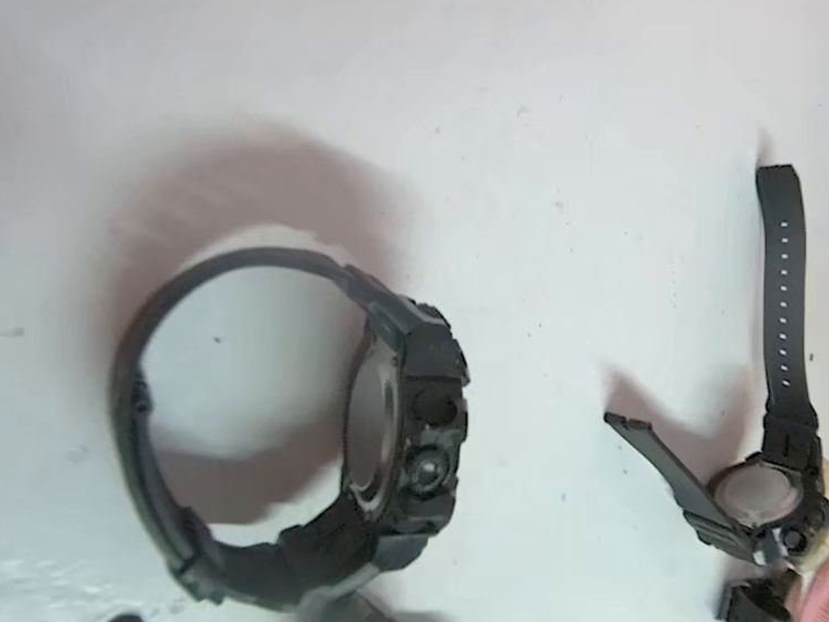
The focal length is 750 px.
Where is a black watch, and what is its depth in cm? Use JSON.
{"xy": [406, 415], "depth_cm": 16.0}
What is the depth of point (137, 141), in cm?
15.9
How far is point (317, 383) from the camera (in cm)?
19.6
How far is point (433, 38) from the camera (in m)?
0.207
